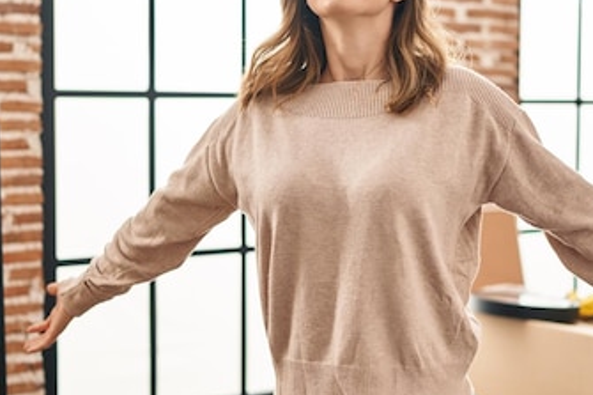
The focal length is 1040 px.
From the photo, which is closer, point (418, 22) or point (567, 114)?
point (418, 22)

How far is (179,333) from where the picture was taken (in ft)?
11.5

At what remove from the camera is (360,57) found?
5.77ft

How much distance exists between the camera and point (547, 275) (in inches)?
173

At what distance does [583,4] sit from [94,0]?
87.0 inches

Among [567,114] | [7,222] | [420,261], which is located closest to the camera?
[420,261]

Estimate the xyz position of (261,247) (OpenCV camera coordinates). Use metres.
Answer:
(-0.06, 0.08, 1.71)

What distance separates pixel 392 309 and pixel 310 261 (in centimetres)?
15

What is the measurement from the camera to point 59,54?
3184 millimetres

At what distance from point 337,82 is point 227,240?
185 centimetres

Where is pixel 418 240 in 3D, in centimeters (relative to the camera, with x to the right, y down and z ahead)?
(19, 7, 161)

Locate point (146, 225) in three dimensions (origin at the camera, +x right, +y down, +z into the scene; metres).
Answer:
(-0.28, 0.05, 1.93)

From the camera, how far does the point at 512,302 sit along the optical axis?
255cm

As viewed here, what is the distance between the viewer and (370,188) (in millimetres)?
1582

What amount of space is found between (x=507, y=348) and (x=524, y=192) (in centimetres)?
97

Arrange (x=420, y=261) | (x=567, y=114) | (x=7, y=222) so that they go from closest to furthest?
(x=420, y=261)
(x=7, y=222)
(x=567, y=114)

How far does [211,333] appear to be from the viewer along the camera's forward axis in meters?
3.55

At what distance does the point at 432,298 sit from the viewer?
1635 mm

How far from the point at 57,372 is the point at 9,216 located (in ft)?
1.77

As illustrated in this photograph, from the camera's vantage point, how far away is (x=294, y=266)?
1.67 meters

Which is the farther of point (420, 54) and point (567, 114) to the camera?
point (567, 114)

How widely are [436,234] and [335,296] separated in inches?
7.3

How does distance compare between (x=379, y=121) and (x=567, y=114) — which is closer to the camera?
(x=379, y=121)
